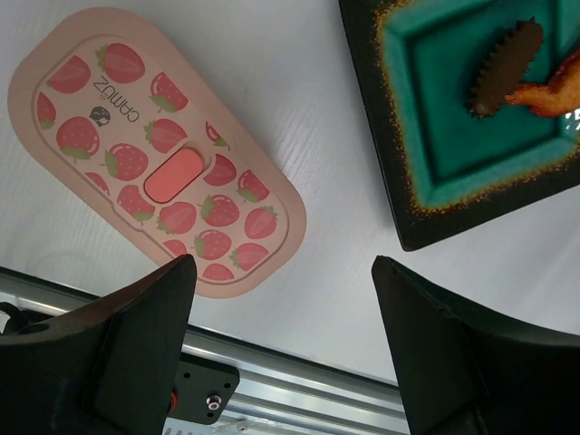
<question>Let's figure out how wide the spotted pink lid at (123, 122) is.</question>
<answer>It measures about 101 millimetres.</answer>
